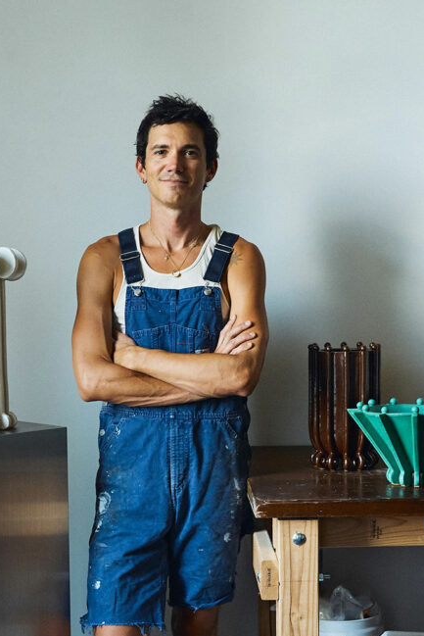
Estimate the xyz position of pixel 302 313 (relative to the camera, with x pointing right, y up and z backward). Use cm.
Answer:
(26, 1, -273)

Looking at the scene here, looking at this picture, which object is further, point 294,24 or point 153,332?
point 294,24

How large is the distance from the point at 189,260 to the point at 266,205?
46 cm

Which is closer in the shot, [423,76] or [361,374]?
[361,374]

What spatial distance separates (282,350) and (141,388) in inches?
26.8

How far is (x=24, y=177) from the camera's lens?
8.91ft

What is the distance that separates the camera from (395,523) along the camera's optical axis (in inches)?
75.5

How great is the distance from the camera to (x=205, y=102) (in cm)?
271

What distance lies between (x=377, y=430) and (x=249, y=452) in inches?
18.6

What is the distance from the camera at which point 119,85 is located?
271cm

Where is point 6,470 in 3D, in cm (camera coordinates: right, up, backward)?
(-45, -34, -200)

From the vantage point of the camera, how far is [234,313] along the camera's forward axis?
2.27 m

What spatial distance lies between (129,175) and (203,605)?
1231mm

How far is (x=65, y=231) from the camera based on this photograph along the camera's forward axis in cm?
272

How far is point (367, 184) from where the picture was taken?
8.91 feet

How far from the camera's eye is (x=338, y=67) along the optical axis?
2.71 m

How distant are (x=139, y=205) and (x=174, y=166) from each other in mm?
455

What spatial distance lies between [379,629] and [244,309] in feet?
3.15

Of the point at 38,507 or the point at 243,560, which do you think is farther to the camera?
the point at 243,560

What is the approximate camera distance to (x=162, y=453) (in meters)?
2.19

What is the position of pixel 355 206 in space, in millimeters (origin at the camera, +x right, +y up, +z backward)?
(415, 320, -2718)
